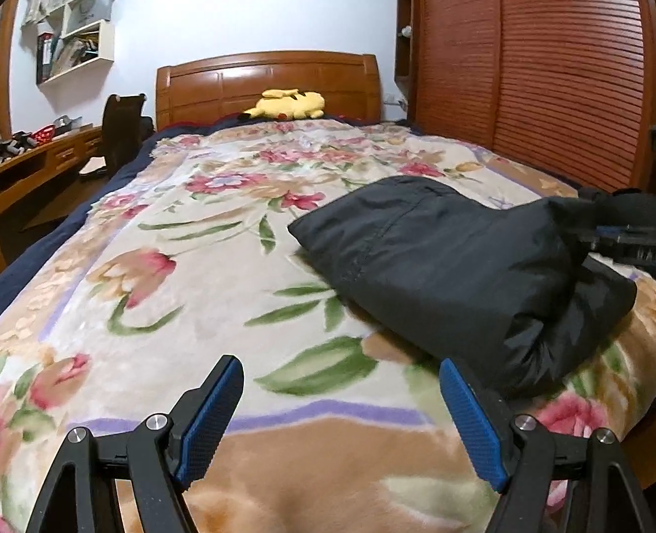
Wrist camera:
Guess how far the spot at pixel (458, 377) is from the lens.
about 0.09 metres
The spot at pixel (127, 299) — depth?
about 0.31 metres
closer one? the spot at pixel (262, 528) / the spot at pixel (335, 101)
the spot at pixel (262, 528)
